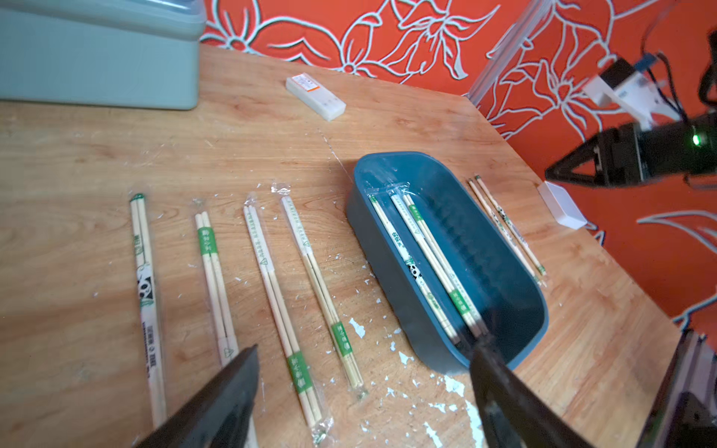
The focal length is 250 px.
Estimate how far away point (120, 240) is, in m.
0.210
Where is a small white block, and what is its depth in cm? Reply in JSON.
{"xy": [317, 97], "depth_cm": 42.1}
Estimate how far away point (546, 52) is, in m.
0.665
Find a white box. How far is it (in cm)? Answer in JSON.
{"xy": [568, 217], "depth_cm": 53.1}
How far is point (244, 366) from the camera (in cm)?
8.6
